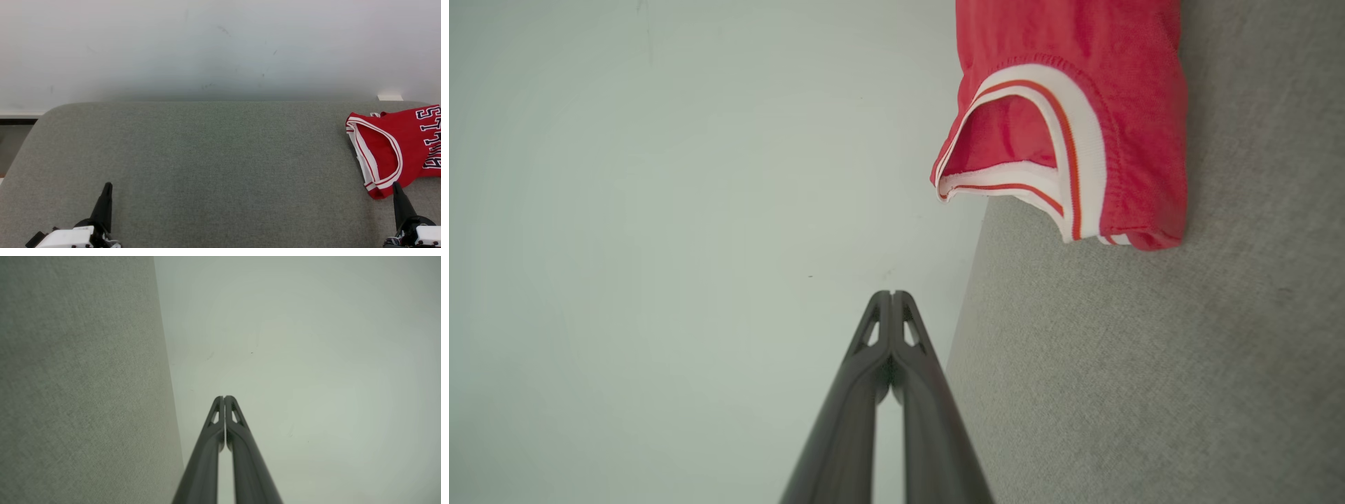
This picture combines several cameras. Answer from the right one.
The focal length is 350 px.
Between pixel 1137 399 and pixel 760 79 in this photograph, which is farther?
pixel 760 79

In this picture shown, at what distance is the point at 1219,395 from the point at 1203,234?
0.211ft

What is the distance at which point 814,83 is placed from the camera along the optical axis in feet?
1.40

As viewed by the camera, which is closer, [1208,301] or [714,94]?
[1208,301]

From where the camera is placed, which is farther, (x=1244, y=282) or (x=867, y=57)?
(x=867, y=57)

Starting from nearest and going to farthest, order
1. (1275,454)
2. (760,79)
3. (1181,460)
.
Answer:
(1275,454)
(1181,460)
(760,79)

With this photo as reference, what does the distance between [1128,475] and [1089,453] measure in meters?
0.03

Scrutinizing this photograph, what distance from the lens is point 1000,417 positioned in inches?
12.50

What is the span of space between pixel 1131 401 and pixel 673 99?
548mm

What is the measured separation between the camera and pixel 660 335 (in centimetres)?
51.7

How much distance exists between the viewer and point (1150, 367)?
0.516 feet

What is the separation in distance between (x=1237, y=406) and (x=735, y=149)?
0.51m

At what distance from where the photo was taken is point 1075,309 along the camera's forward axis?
21.6 centimetres

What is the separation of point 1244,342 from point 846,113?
17.40 inches

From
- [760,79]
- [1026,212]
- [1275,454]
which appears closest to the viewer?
[1275,454]

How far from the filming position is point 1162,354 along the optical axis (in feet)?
0.49

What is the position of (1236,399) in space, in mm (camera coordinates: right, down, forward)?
(125, 44, 120)

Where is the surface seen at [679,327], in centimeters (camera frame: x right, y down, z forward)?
(-32.6, 7.3, 51.6)

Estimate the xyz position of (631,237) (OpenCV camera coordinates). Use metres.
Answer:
(-0.366, -0.058, 0.470)

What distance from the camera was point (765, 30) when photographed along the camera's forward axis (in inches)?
16.04

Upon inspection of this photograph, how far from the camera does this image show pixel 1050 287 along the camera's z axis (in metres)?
0.25

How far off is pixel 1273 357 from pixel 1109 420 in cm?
8.5

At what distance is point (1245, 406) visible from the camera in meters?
0.12
